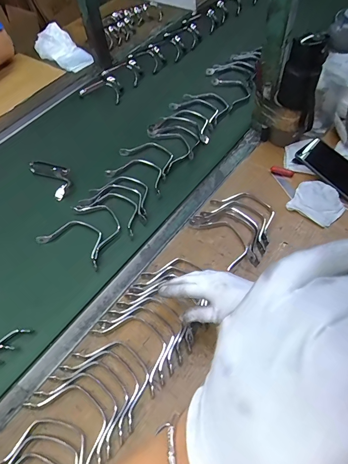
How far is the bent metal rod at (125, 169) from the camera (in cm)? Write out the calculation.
Endpoints: (105, 171), (160, 191)
Actual span ≈ 13.0 cm
Span in the image = √((160 - 105)² + (191 - 171)²) = 59 px
Focal length ≈ 310 px
Depth = focal length × actual span / span in the image = 310 × 13.0 / 59 = 68.3 cm
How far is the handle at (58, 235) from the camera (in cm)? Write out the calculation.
Endpoints: (35, 238), (97, 267)
Actual span ≈ 13.4 cm
Span in the image = √((97 - 35)² + (267 - 238)²) = 68 px
Depth = focal length × actual span / span in the image = 310 × 13.4 / 68 = 61.1 cm
